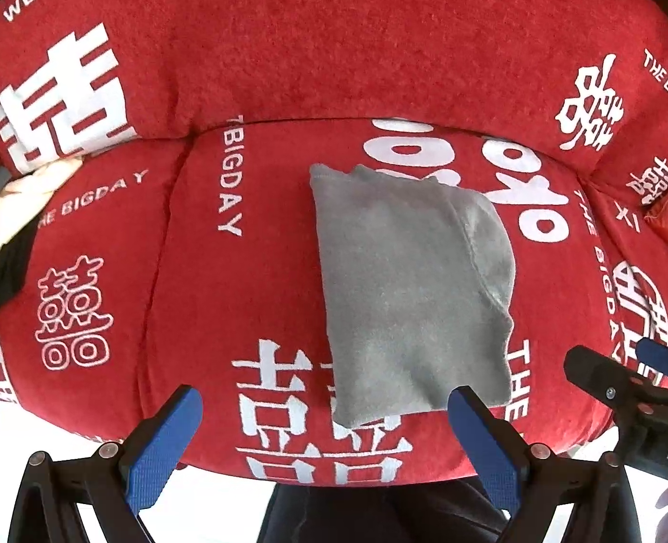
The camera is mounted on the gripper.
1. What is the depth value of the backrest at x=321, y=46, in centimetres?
28.3 centimetres.
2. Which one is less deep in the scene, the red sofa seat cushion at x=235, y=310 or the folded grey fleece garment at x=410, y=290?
The folded grey fleece garment.
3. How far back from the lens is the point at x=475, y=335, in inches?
11.1 inches.
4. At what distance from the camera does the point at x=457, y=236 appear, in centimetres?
29.5 centimetres.
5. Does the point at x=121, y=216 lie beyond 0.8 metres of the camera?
No.
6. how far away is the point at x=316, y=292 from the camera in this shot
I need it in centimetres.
33.8 centimetres.
